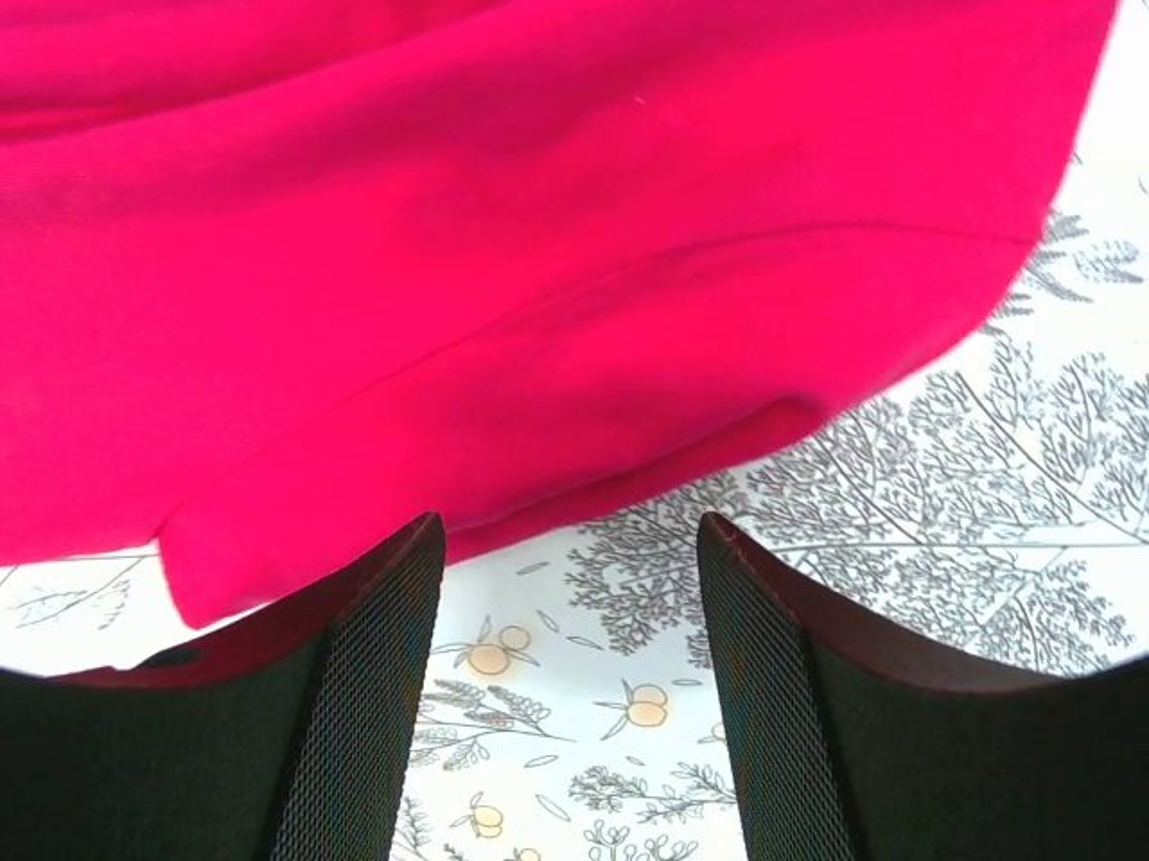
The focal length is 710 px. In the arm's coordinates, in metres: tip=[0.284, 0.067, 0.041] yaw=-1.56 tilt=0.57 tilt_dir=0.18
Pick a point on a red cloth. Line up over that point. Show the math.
Red cloth: at (512, 268)
Going straight down, the gripper lands at: (581, 484)
Error right in the picture ≈ -0.016 m
Error up in the picture ≈ 0.051 m
Picture right, in the arm's axes = (cos(yaw), sin(yaw)) = (cos(-1.56), sin(-1.56)) = (0.011, -1.000)
Picture up, in the arm's axes = (-sin(yaw), cos(yaw)) = (1.000, 0.011)
Move = error right · picture right + error up · picture up = -0.016 · (0.011, -1.000) + 0.051 · (1.000, 0.011) = (0.051, 0.017) m
Goal = tip + move = (0.284, 0.067) + (0.051, 0.017) = (0.335, 0.084) m
Distance to move = √(0.051² + 0.017²) = 0.054 m
Already lined up (within 0.02 m)? 0.054 ≥ 0.02, so no
